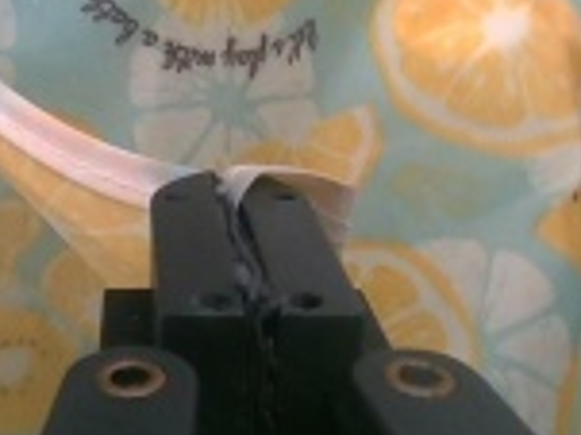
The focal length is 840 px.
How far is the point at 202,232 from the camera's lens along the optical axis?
0.305 ft

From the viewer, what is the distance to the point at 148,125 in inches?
6.41

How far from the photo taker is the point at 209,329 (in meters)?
0.078

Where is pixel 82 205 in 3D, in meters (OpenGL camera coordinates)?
(-0.036, 0.002, -0.140)

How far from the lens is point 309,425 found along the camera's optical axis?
0.264 ft

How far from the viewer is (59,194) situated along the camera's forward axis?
0.141m

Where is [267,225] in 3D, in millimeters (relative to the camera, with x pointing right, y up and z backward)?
(-3, -1, -95)

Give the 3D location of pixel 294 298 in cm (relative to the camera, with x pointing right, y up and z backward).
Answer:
(0.0, -0.8, -8.2)

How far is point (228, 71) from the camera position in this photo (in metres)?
0.163

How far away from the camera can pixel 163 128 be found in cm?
16.3

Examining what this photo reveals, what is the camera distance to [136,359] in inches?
2.80

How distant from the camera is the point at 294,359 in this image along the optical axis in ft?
0.259
